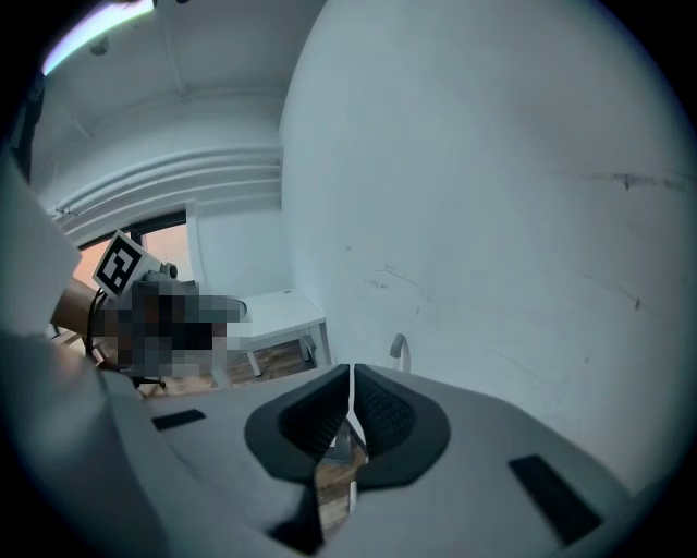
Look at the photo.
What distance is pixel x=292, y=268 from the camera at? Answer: The depth is 1.502 meters.
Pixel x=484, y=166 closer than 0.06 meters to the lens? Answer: nope
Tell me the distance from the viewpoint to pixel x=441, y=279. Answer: Depth: 0.213 meters.
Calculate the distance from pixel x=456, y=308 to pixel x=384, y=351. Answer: I get 0.224 meters.
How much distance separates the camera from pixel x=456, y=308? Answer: Somewhere near 0.198 meters.
